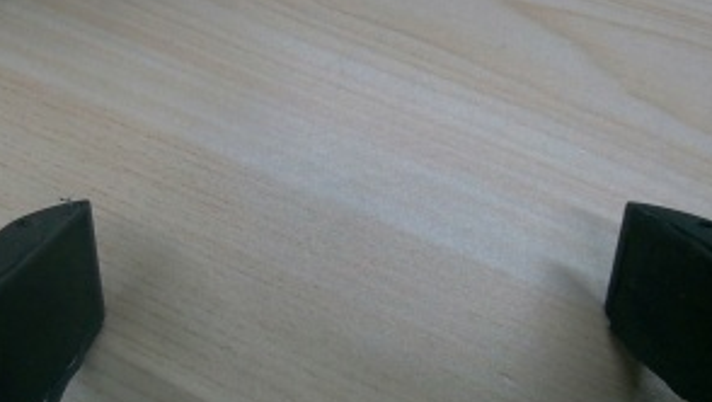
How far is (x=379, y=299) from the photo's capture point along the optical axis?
0.337 ft

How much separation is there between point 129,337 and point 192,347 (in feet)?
0.040

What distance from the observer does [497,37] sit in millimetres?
133

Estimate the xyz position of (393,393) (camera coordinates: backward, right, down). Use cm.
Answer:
(-9.6, 0.6, 3.4)

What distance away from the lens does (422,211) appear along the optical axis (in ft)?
0.364

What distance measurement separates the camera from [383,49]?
0.421 ft

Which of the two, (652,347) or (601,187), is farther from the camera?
(601,187)

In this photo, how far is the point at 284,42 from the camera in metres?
0.127

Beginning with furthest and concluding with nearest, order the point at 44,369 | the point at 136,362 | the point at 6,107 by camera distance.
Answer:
1. the point at 6,107
2. the point at 136,362
3. the point at 44,369

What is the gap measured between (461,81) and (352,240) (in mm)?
48

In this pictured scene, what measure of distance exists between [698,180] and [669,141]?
1.0 cm

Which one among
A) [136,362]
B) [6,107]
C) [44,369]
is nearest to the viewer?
[44,369]

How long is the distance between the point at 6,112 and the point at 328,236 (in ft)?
0.262

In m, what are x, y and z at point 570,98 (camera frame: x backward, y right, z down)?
(-0.126, 0.049, -0.024)

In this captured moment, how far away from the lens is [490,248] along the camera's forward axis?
0.109 metres

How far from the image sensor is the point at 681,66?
0.132 metres

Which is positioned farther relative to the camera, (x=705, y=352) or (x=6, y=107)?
(x=6, y=107)

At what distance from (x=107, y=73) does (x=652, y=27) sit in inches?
5.32

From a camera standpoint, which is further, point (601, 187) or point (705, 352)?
point (601, 187)

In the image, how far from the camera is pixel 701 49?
135 mm

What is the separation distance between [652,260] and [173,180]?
88 mm

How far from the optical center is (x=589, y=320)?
104 mm

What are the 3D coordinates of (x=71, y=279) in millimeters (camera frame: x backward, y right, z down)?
(-72, -40, 11)
